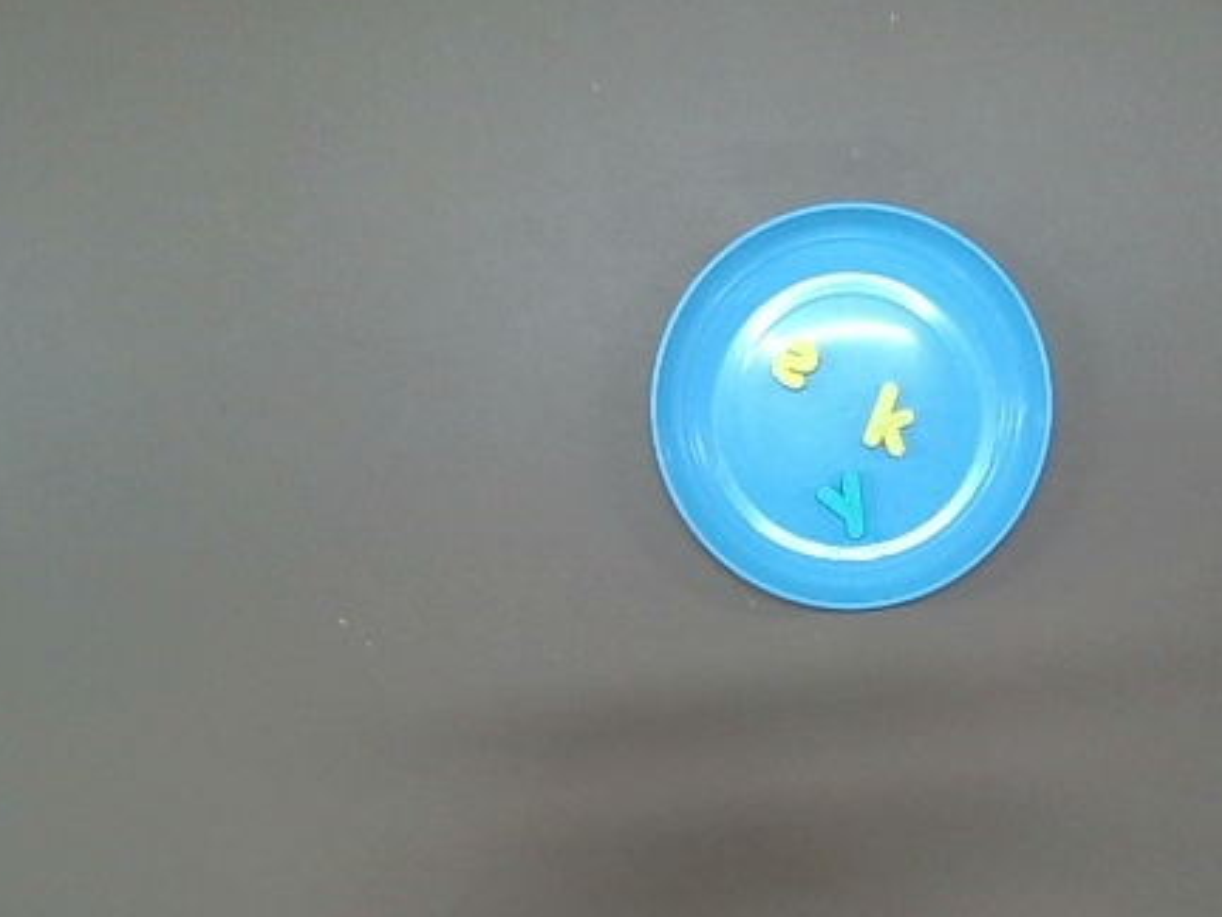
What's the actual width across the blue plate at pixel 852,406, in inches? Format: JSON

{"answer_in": 7.8}

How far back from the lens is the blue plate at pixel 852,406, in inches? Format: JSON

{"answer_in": 21.9}

